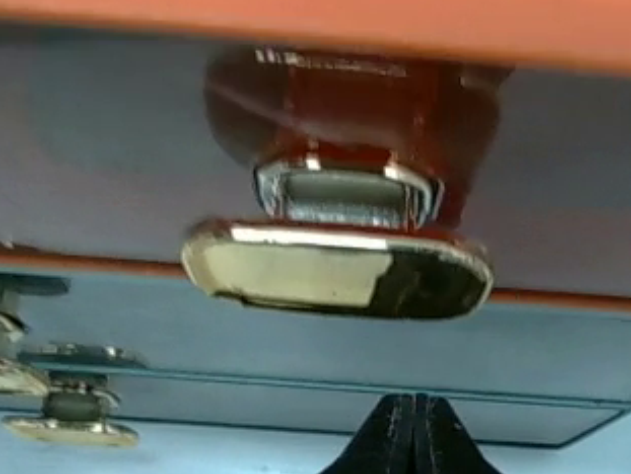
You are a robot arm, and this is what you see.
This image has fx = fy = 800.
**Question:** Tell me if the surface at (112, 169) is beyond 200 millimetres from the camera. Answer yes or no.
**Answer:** no

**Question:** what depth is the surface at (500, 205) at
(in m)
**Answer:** approx. 0.107 metres

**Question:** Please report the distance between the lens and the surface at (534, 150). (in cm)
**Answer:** approx. 9.2 centimetres

